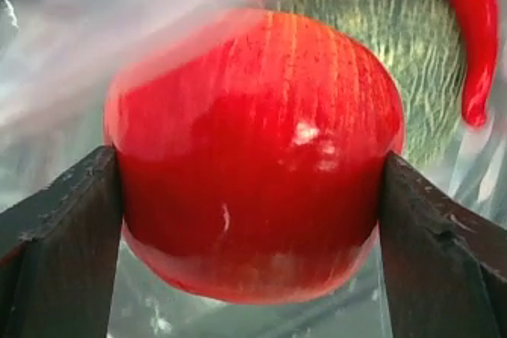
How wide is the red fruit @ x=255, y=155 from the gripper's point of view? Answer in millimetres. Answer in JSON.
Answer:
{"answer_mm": 60}
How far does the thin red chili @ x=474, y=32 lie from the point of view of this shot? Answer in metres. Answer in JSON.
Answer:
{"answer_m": 0.250}
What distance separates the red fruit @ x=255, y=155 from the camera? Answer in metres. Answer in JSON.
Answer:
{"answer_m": 0.120}
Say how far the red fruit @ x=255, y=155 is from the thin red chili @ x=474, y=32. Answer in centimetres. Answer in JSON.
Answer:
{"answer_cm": 16.4}
